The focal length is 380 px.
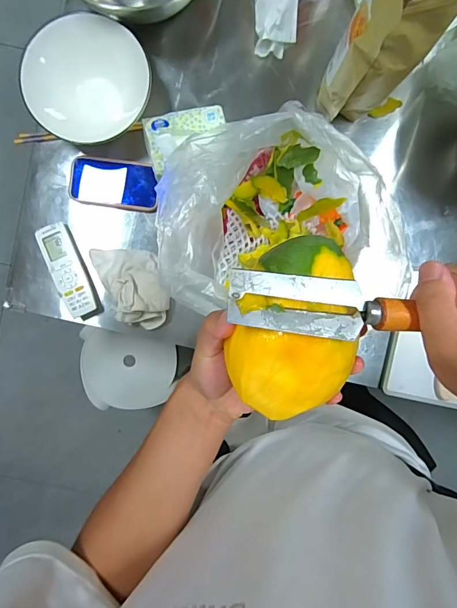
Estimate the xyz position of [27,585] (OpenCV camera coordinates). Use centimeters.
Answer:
(-15.1, 21.1, 28.8)

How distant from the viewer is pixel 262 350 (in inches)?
10.53

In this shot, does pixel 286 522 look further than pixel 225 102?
No

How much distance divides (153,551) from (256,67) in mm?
708

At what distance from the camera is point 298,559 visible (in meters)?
0.27

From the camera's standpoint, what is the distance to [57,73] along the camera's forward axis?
581 millimetres

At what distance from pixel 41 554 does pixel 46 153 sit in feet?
1.96

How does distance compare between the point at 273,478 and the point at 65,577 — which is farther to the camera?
the point at 273,478

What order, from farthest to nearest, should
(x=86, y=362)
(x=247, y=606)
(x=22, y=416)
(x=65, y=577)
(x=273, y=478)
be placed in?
(x=22, y=416), (x=86, y=362), (x=273, y=478), (x=65, y=577), (x=247, y=606)

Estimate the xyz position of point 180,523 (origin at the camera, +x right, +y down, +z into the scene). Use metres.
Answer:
(-0.045, 0.202, 0.356)

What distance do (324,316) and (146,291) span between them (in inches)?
15.93

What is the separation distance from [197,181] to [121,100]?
0.965 feet

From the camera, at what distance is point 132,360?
1.03 m

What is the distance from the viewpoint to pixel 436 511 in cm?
40.3

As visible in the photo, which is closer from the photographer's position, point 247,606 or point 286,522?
point 247,606

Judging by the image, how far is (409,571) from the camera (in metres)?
0.28

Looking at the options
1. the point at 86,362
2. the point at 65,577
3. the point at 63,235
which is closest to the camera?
the point at 65,577

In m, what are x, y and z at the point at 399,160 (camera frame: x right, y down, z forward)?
(0.345, -0.292, 0.781)

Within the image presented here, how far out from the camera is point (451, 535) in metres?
0.36

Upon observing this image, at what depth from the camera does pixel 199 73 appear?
648 mm

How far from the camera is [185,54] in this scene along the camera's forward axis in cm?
72.6

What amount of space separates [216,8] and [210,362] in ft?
2.45
